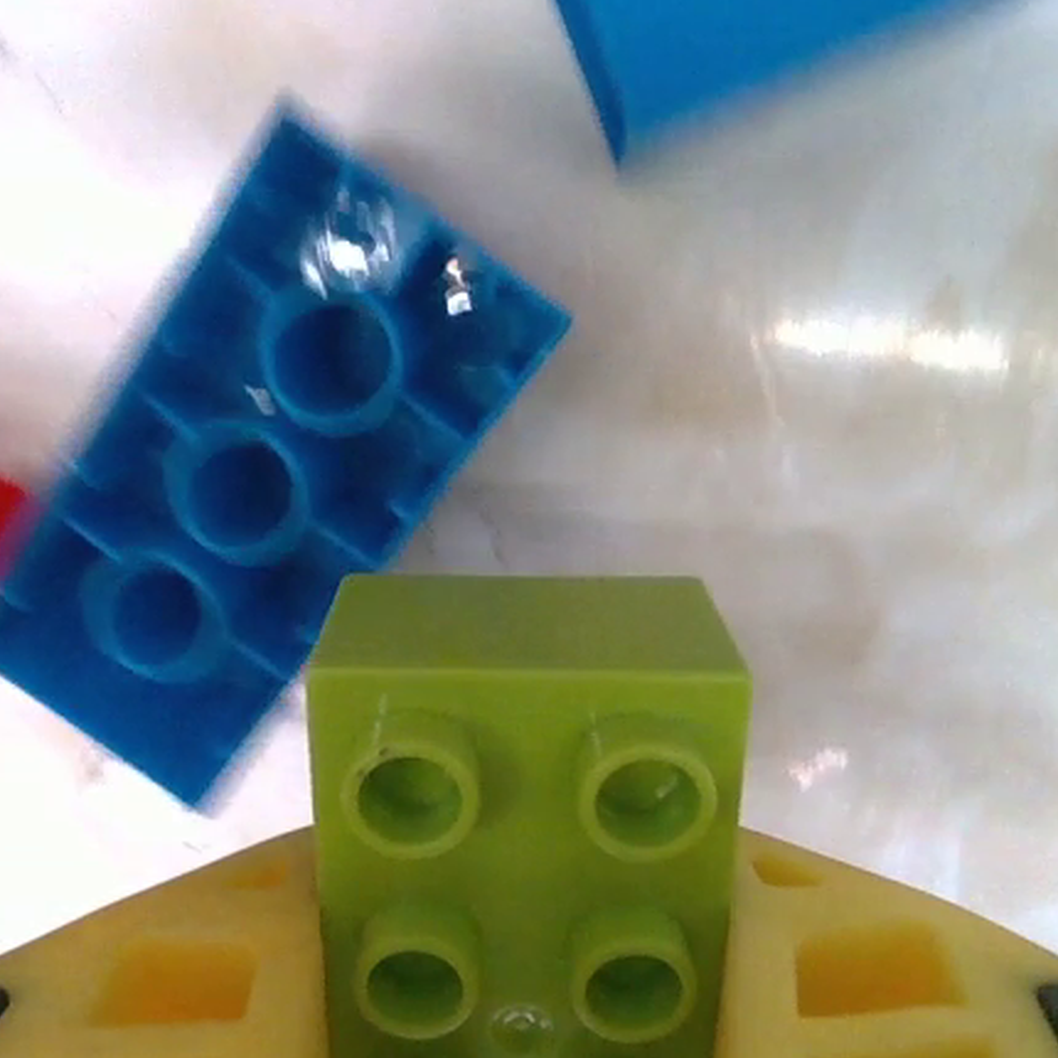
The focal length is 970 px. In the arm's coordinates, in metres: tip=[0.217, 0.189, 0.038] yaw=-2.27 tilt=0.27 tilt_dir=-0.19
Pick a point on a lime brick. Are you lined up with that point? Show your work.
Lime brick: pixel (530, 739)
Where the gripper would land: (484, 883)
Offset right in the image ≈ 0.007 m
Offset up in the image ≈ 0.028 m
Image right, in the arm's axes = (cos(yaw), sin(yaw)) = (cos(-2.27), sin(-2.27)) = (-0.644, -0.765)
Image up, in the arm's axes = (-sin(yaw), cos(yaw)) = (0.765, -0.644)
Move = offset right * image right + offset up * image up = 0.007 * (-0.644, -0.765) + 0.028 * (0.765, -0.644) = (0.017, -0.023) m
New position = tip + move = (0.217, 0.189) + (0.017, -0.023) = (0.234, 0.166) m
Length of the move = sqrt(0.017^2 + (-0.023)^2) = 0.029 m
Lined up (within 0.02 m)? 0.029 >= 0.02, so no
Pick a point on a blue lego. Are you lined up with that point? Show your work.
Blue lego: pixel (343, 345)
Where the gripper would land: (484, 883)
Offset right in the image ≈ -0.015 m
Offset up in the image ≈ 0.051 m
Image right, in the arm's axes = (cos(yaw), sin(yaw)) = (cos(-2.27), sin(-2.27)) = (-0.644, -0.765)
Image up, in the arm's axes = (-sin(yaw), cos(yaw)) = (0.765, -0.644)
Move = offset right * image right + offset up * image up = -0.015 * (-0.644, -0.765) + 0.051 * (0.765, -0.644) = (0.049, -0.021) m
New position = tip + move = (0.217, 0.189) + (0.049, -0.021) = (0.266, 0.168) m
Length of the move = sqrt(0.049^2 + (-0.021)^2) = 0.053 m
Lined up (within 0.02 m)? 0.053 >= 0.02, so no
